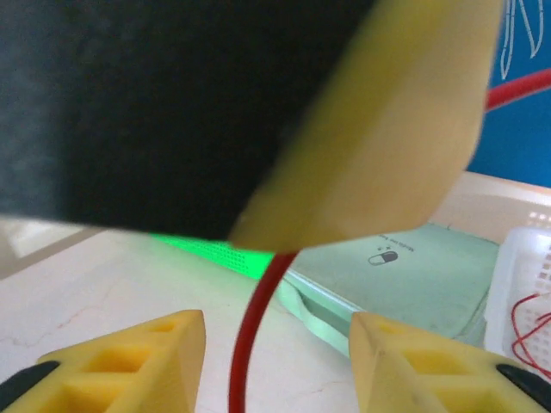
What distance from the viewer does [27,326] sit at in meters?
0.495

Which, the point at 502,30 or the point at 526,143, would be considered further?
the point at 526,143

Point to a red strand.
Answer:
(245, 362)

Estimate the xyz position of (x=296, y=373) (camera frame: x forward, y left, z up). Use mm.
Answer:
(403, -27, -201)

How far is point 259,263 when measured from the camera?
0.500 m

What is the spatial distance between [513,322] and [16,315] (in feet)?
2.284

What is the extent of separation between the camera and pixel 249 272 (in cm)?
53.3

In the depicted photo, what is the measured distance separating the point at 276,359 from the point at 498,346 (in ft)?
0.791

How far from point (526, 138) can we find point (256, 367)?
19.50 inches

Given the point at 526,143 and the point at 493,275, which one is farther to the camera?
the point at 526,143

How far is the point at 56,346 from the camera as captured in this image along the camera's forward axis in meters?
0.461

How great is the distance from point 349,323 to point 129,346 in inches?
13.51

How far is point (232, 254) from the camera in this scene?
20.35 inches

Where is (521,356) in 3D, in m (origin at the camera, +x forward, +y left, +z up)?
(0.392, -0.290, -0.176)

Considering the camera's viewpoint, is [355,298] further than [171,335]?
Yes

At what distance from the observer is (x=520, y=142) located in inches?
19.48

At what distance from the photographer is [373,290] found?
1.300 ft

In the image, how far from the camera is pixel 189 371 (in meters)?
0.081
